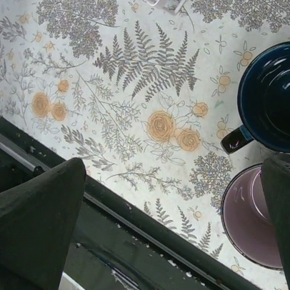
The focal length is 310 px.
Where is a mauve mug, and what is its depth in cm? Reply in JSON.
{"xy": [250, 218], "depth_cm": 29.9}
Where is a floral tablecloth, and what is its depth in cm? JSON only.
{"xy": [140, 72], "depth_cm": 40.1}
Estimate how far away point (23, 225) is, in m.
0.09
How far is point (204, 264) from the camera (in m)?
0.38
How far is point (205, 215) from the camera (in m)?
0.37
